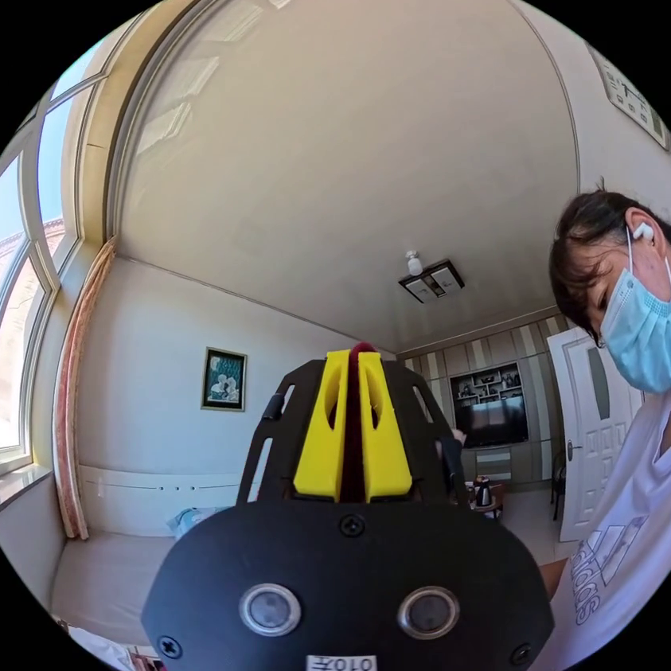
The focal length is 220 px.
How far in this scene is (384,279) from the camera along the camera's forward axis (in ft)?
9.823

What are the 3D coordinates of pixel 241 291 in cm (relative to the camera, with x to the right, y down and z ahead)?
(-139.7, -66.3, 314.3)

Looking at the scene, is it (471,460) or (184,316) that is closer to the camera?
(184,316)

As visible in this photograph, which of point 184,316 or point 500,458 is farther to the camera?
point 500,458

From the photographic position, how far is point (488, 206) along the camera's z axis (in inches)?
67.88

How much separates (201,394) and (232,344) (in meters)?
0.816

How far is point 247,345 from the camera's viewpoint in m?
3.078

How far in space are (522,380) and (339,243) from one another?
465.7 centimetres

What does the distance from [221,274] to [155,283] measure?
926 millimetres

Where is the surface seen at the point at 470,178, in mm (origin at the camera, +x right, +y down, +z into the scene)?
(1173, -1422, 1485)

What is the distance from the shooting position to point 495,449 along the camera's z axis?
3.656 metres

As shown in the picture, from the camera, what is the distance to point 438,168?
146.2cm

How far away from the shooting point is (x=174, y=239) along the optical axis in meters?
2.066

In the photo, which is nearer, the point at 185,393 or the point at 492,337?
the point at 185,393

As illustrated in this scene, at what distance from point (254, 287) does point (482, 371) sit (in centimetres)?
505.2

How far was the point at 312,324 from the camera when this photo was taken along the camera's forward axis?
411.1cm

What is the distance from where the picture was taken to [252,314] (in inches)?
129.80

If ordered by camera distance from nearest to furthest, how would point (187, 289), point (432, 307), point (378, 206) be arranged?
point (378, 206), point (187, 289), point (432, 307)

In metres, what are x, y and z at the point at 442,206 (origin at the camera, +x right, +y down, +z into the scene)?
(1.027, -1.276, 1.831)

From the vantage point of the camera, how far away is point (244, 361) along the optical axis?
9.757 ft

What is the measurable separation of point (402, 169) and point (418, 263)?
1136mm

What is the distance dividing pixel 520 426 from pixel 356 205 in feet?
16.971

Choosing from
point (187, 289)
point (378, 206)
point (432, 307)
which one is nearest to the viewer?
point (378, 206)
